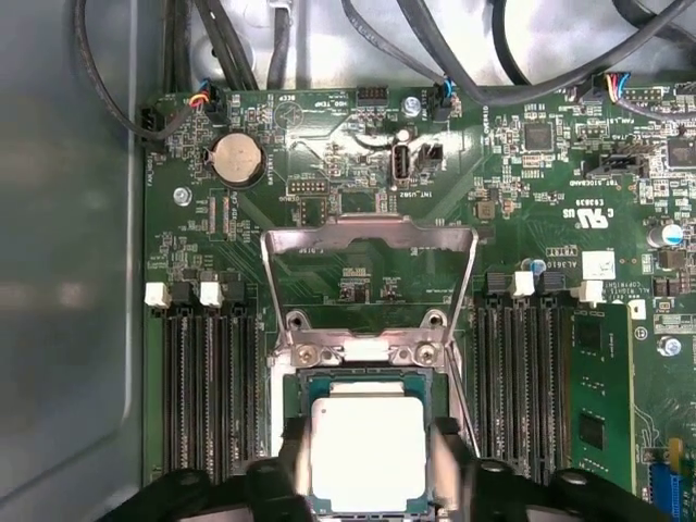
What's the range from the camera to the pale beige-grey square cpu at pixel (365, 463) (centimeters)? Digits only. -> 15.9
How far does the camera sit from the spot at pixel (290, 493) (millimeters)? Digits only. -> 98
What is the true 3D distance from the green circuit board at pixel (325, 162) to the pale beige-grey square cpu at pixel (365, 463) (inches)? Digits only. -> 4.6
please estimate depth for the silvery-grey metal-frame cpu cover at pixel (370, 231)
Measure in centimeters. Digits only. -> 17.7
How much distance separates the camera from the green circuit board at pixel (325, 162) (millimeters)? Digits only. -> 177
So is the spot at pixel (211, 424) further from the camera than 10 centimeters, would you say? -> Yes
